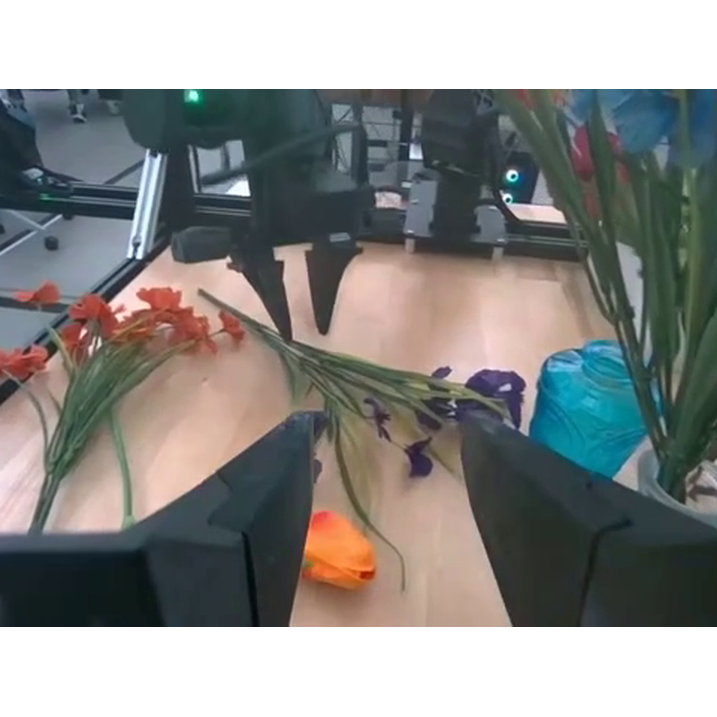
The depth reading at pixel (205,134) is 11.8 in.
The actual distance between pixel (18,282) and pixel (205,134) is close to 84.9 in.
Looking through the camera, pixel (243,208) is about 25.6 in away.
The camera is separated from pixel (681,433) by 7.2 in.
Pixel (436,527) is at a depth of 11.6 in.
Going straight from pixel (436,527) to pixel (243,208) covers 20.1 in.
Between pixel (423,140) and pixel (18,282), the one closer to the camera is pixel (423,140).
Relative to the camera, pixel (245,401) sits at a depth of 14.8 in.
